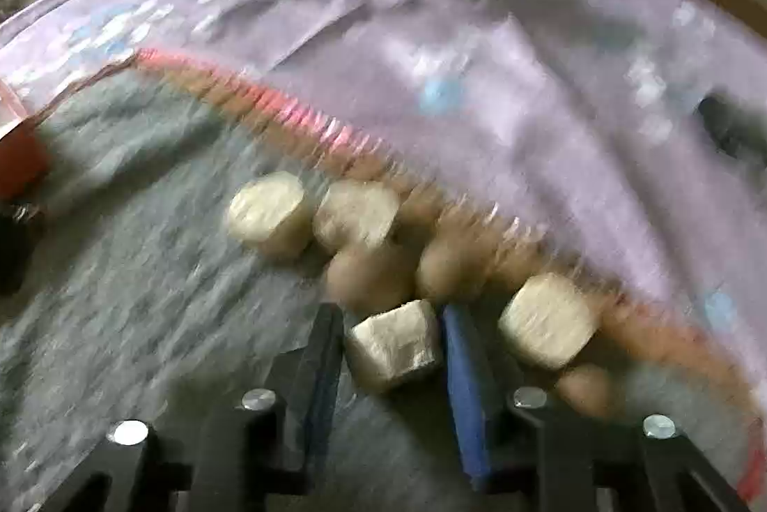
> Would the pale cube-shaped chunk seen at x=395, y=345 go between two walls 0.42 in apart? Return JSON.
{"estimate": false}
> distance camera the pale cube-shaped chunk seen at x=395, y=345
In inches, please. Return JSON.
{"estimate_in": 4.1}
